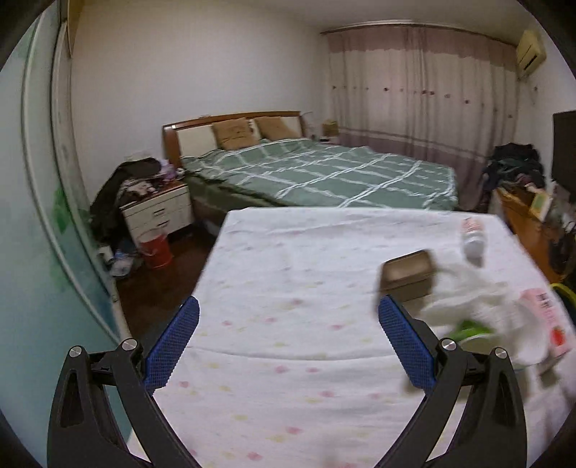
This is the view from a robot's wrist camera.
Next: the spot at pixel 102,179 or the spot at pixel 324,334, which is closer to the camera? Of the spot at pixel 102,179 and the spot at pixel 324,334, the lower depth value goes to the spot at pixel 324,334.
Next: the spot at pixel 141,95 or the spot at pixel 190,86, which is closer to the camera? Of the spot at pixel 141,95 and the spot at pixel 190,86, the lower depth value goes to the spot at pixel 141,95.
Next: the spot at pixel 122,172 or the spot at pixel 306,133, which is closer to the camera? Of the spot at pixel 122,172 and the spot at pixel 306,133, the lower depth value goes to the spot at pixel 122,172.
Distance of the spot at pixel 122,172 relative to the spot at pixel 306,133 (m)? In the real scene, the spot at pixel 306,133 and the spot at pixel 122,172 are separated by 2.49 m, point to point.
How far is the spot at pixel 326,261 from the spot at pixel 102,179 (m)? Taking depth into account, the spot at pixel 326,261 and the spot at pixel 102,179 are 2.05 m apart.
